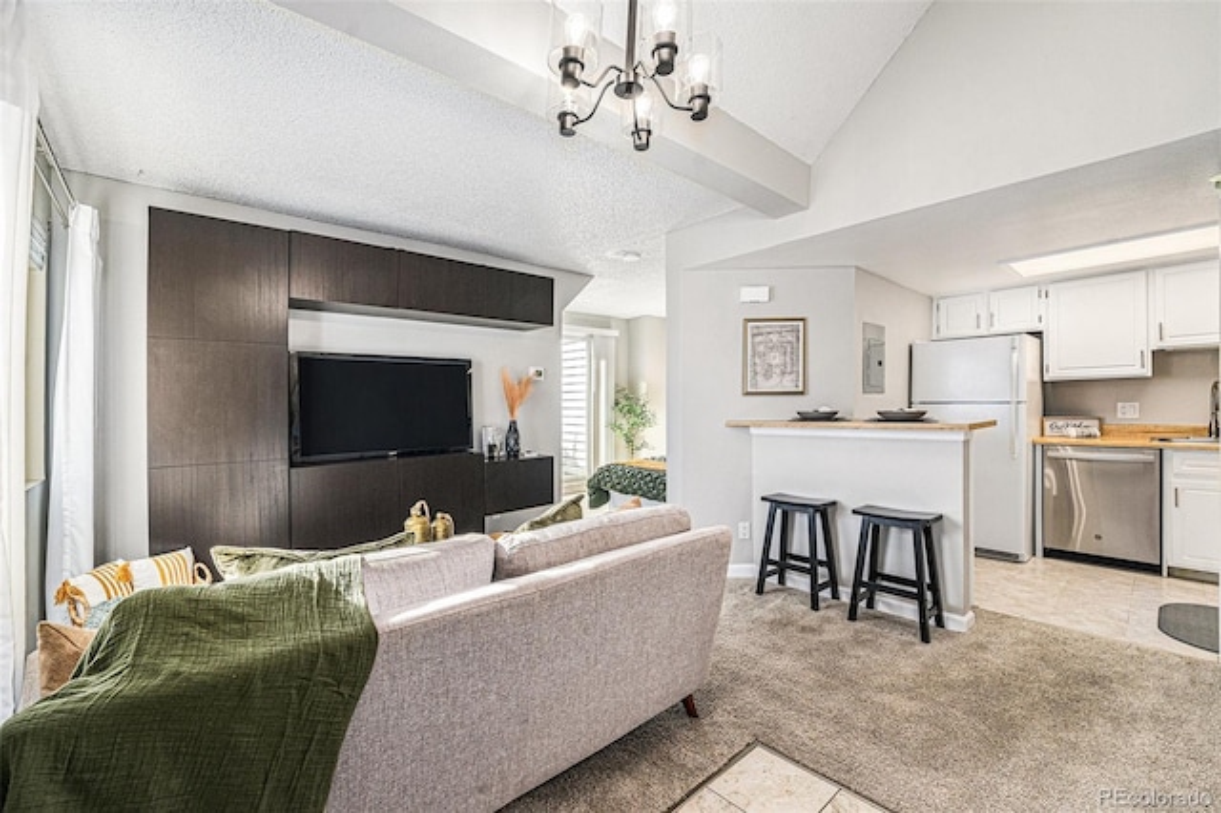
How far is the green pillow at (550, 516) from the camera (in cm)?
218.6
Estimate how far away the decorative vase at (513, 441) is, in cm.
471.9
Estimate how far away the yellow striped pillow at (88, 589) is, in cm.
236.5
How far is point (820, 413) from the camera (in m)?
3.633
